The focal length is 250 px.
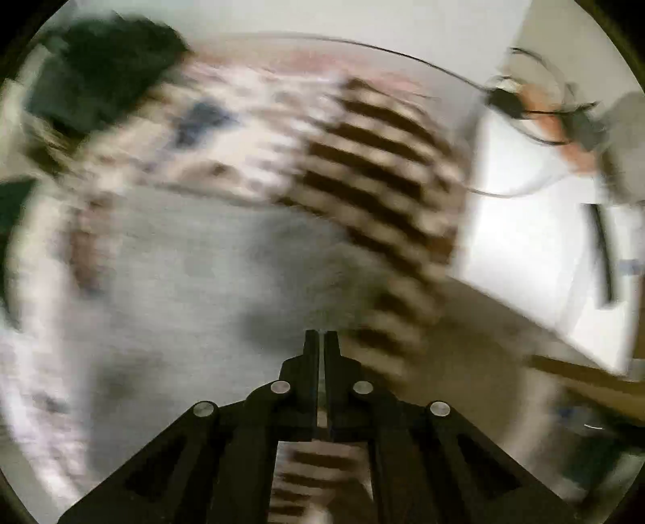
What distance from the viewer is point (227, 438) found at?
54 mm

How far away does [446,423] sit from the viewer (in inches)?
2.03

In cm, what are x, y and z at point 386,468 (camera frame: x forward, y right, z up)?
(3.9, 1.4, -4.1)

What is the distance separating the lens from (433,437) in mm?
50

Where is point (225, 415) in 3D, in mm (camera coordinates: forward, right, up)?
(60, -28, -42)

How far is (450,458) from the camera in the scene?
4.0cm

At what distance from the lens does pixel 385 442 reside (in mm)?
46

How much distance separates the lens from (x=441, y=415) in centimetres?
5.4

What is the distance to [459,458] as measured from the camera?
3.9cm

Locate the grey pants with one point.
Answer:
[194, 282]

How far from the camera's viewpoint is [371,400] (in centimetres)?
6.2
